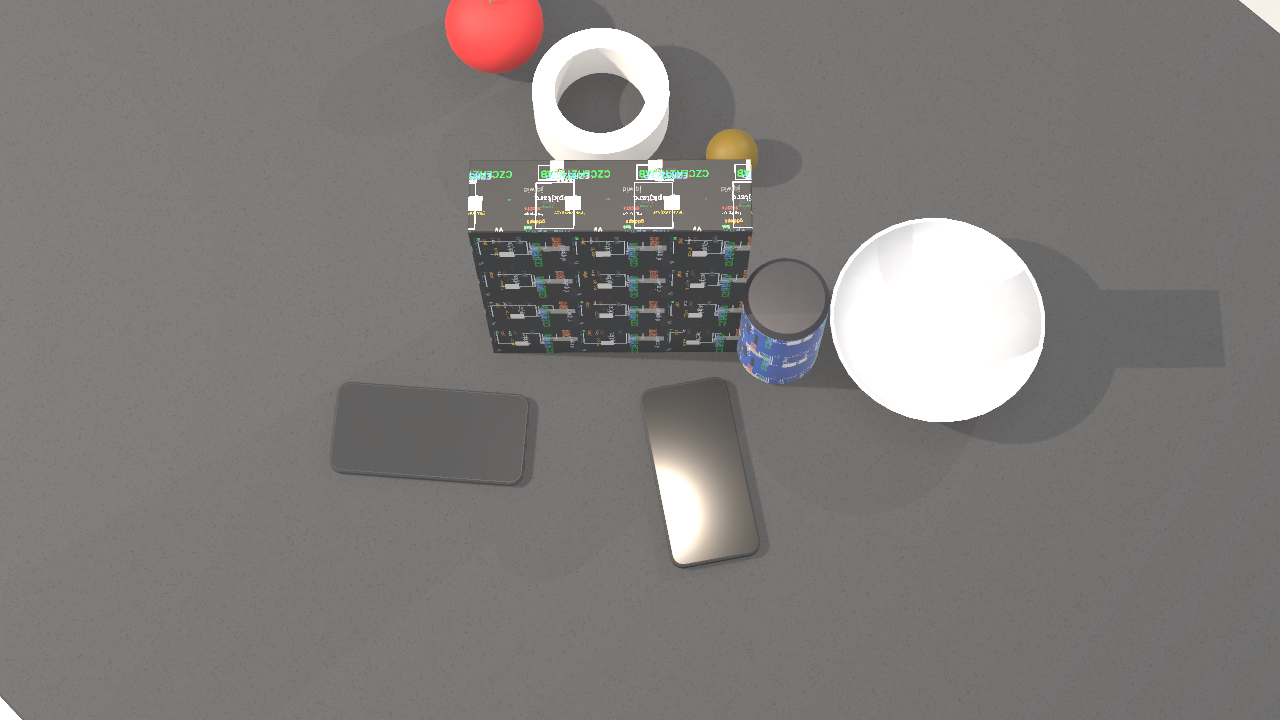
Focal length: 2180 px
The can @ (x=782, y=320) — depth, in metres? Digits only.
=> 1.64
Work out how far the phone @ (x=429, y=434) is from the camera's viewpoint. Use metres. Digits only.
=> 1.73
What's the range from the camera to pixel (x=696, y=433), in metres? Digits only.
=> 1.73
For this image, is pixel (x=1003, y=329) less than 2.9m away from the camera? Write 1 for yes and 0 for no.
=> 1
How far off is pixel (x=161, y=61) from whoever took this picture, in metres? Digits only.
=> 1.84
